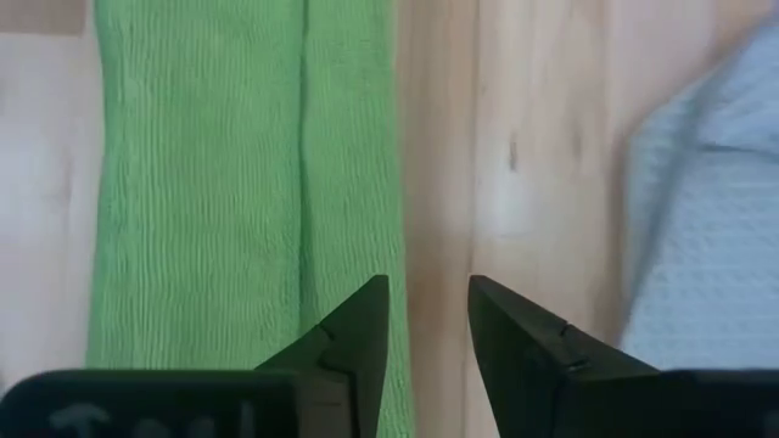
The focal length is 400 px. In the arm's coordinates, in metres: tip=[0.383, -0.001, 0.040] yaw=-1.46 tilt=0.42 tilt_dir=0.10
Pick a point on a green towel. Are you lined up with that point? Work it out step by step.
Green towel: pixel (250, 224)
Where the gripper would land: (416, 273)
Offset right in the image ~ -0.064 m
Offset up in the image ~ 0.019 m
Image right, in the arm's axes = (cos(yaw), sin(yaw)) = (cos(-1.46), sin(-1.46)) = (0.111, -0.994)
Image up, in the arm's axes = (-sin(yaw), cos(yaw)) = (0.994, 0.111)
Move = offset right * image right + offset up * image up = -0.064 * (0.111, -0.994) + 0.019 * (0.994, 0.111) = (0.012, 0.066) m
New position = tip + move = (0.383, -0.001) + (0.012, 0.066) = (0.395, 0.065) m
Length of the move = sqrt(0.012**2 + 0.066**2) = 0.067 m
Lined up (within 0.02 m)? 0.067 >= 0.02, so no
